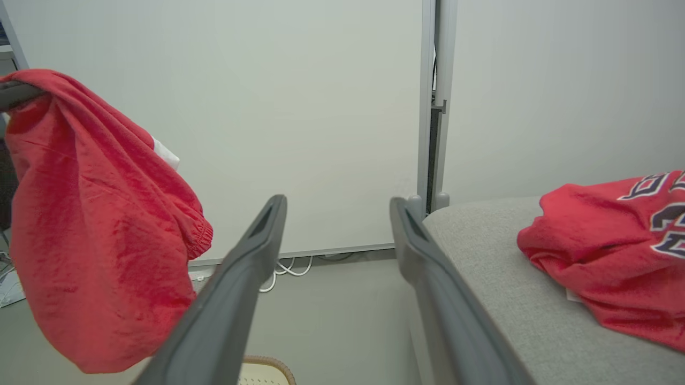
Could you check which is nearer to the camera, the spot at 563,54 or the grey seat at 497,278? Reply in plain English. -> Looking at the spot at 563,54 and the grey seat at 497,278, the camera sits closer to the grey seat at 497,278.
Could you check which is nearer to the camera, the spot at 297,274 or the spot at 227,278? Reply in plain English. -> Looking at the spot at 297,274 and the spot at 227,278, the camera sits closer to the spot at 227,278.
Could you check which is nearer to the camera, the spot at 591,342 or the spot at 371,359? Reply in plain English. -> Looking at the spot at 591,342 and the spot at 371,359, the camera sits closer to the spot at 591,342.
